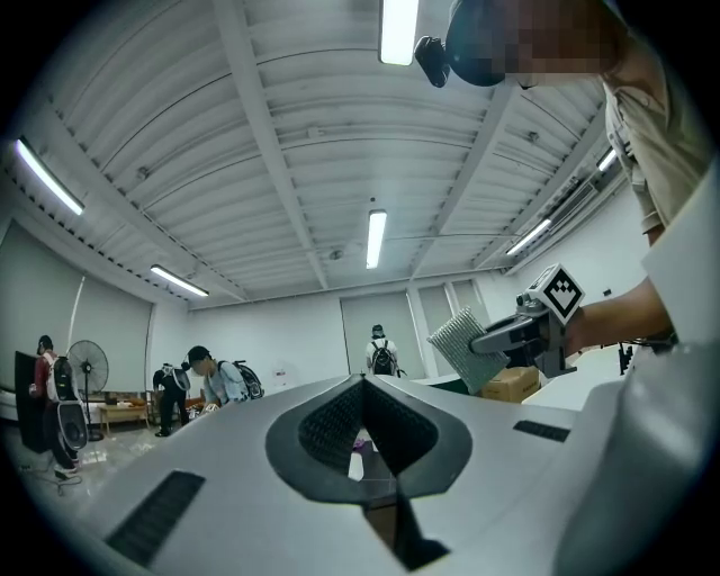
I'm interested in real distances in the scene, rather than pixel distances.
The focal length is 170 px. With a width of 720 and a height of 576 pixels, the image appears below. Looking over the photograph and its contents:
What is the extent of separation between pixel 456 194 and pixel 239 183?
7.860 feet

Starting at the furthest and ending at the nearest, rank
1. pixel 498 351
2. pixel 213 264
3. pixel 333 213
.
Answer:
pixel 213 264
pixel 333 213
pixel 498 351

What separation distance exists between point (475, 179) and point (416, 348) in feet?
10.314

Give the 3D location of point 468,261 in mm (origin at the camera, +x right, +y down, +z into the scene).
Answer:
(2694, -695, 3769)

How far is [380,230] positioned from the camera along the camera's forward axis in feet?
6.174

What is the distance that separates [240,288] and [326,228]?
8.247 feet

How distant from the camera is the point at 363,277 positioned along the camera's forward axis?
3.664 meters

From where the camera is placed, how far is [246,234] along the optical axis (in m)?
1.984

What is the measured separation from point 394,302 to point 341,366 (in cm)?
179.8

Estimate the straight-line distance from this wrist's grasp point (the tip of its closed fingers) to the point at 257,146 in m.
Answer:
1.784

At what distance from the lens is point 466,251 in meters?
3.288

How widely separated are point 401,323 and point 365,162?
307.7 cm

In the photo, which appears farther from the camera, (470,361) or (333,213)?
(333,213)

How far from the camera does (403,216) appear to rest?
2.181 meters

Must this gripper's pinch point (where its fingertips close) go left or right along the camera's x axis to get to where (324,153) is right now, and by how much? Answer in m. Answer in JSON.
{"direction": "left", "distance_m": 0.322}

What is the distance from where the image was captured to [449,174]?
62.20 inches

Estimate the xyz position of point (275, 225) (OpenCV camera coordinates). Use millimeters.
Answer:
(-1083, -818, 1963)

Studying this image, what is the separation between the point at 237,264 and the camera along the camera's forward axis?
8.340 feet

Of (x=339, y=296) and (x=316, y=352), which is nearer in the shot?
(x=316, y=352)

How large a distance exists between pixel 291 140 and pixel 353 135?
519mm

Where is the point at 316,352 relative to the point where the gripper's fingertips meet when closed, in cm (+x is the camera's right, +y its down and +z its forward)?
(-87.7, 122.2, 313.6)

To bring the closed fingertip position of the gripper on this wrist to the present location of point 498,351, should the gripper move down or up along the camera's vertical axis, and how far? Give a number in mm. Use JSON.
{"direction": "down", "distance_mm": 46}

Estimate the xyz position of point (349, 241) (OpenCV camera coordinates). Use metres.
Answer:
(-0.162, -0.738, 2.533)

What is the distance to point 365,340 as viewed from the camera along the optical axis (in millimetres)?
3461

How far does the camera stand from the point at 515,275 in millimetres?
3913

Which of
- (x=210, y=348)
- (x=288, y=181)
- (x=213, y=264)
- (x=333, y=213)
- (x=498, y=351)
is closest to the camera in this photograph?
(x=498, y=351)

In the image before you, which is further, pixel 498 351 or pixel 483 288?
pixel 483 288
